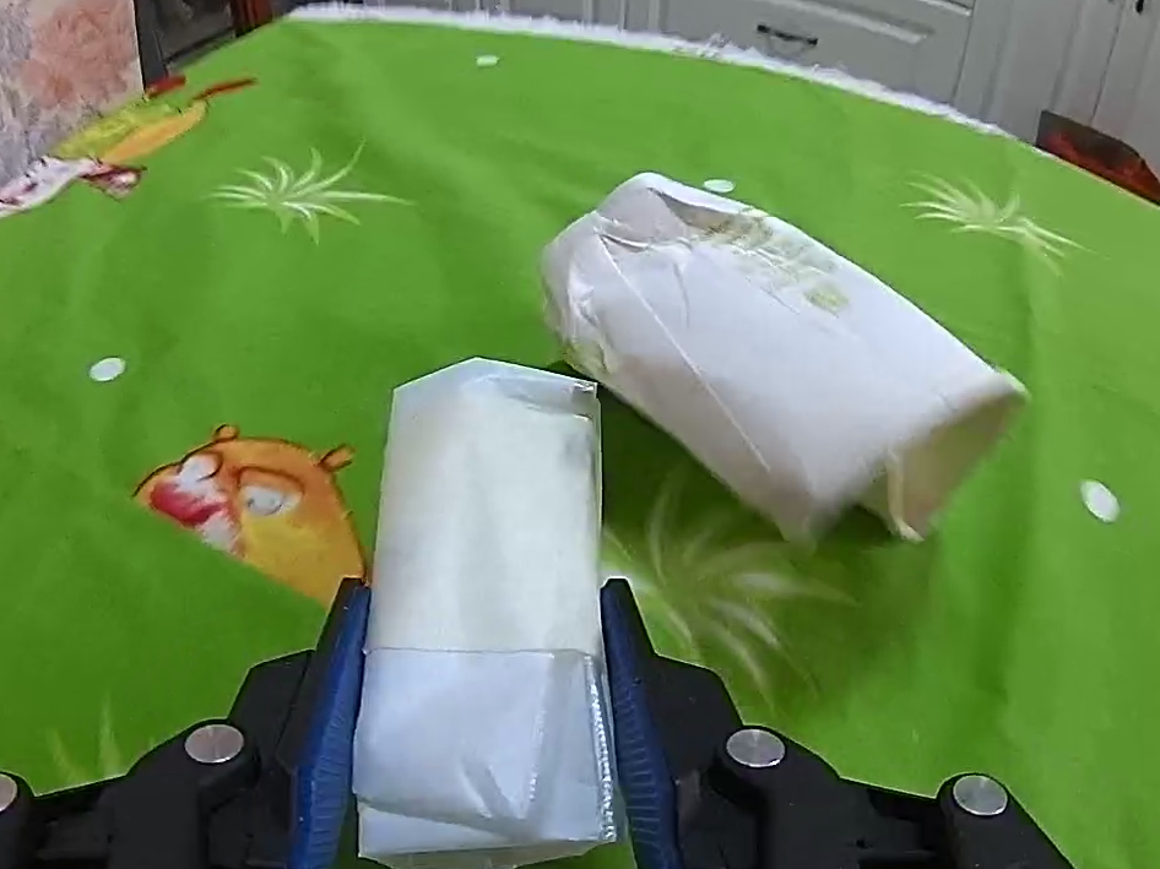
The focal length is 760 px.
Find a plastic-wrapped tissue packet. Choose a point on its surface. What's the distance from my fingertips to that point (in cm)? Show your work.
Where the fingertips would meet: pixel (487, 627), depth ≈ 12.9 cm
Plastic-wrapped tissue packet: pixel (482, 590), depth ≈ 10.7 cm
Forward = object depth - fingertip depth = 10.7 - 12.9 = -2.2 cm
Right of the fingertips ≈ -0.1 cm
Down from the fingertips ≈ -1.2 cm
Total distance = √(forward² + right² + down²) = √((-2.2)² + (-0.1)² + (-1.2)²) = 2.5 cm
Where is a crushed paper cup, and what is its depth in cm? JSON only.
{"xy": [784, 357], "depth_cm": 11.8}
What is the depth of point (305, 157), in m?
0.27
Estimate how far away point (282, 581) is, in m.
0.15
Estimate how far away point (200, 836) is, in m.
0.06
